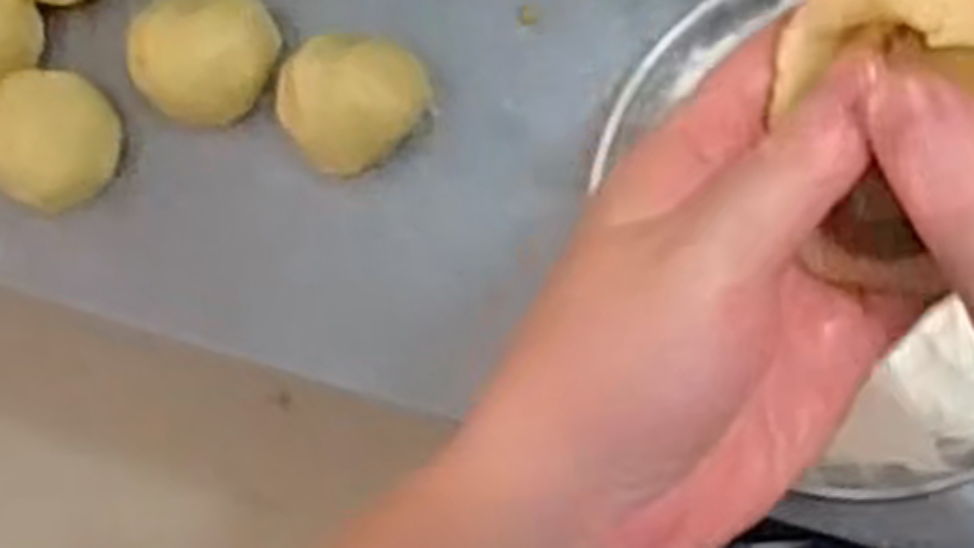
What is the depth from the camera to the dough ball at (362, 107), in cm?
58.7
